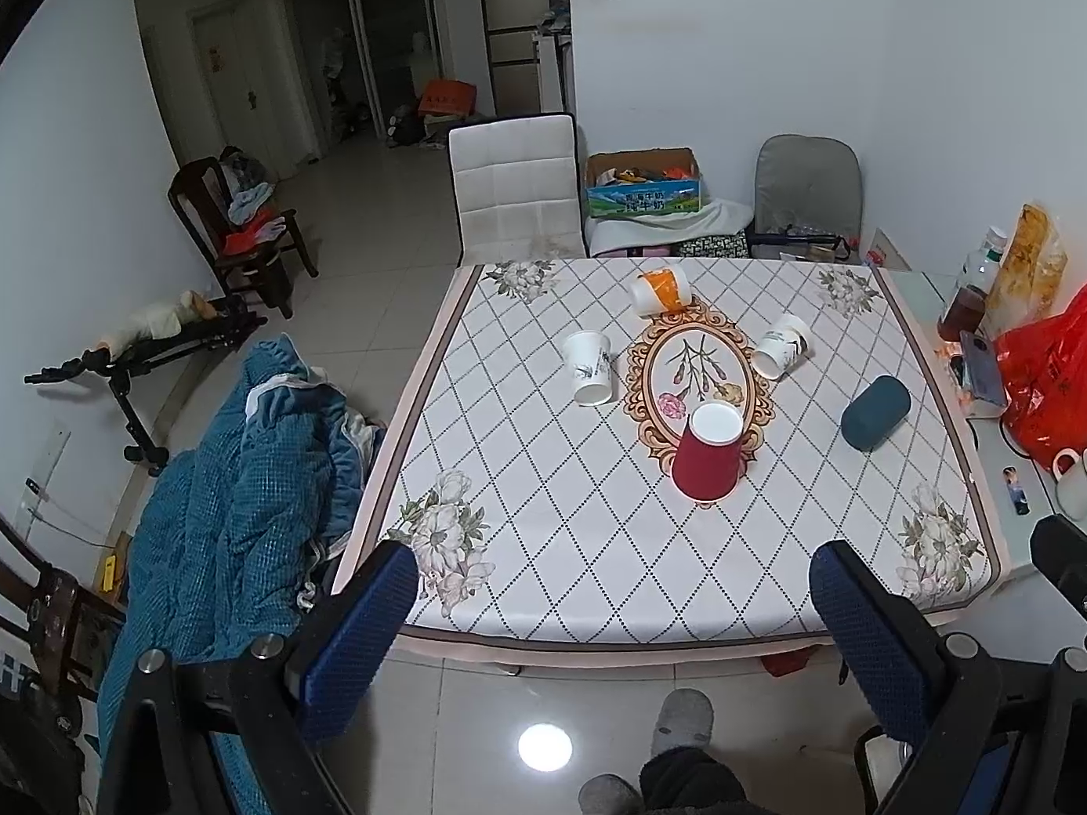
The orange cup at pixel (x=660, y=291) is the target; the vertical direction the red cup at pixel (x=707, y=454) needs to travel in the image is up.
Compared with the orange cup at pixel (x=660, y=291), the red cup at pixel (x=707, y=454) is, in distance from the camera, closer.
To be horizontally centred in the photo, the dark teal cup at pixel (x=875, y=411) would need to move left.
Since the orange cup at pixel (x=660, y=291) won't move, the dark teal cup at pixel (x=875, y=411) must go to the left in the image to meet it.
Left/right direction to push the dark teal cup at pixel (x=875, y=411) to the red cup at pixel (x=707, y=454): left.
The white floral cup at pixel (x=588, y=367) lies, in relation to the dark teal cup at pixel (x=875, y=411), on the left side of it in the image.
